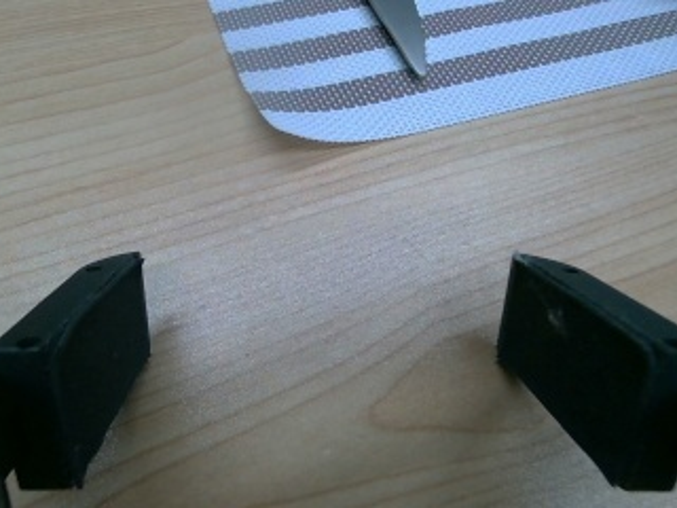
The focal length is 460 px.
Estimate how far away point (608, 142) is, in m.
0.13
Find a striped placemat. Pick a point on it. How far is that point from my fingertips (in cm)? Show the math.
Where the fingertips would meet: at (319, 285), depth ≈ 11.4 cm
Striped placemat: at (523, 53), depth ≈ 15.0 cm
Ahead = object depth - fingertip depth = 15.0 - 11.4 = 3.6 cm
Right of the fingertips ≈ 7.0 cm
Down from the fingertips ≈ -7.3 cm
Distance = √(ahead² + right² + down²) = √(3.6² + 7.0² + (-7.3)²) = 10.7 cm
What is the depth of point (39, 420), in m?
0.06
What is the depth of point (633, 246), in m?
0.12
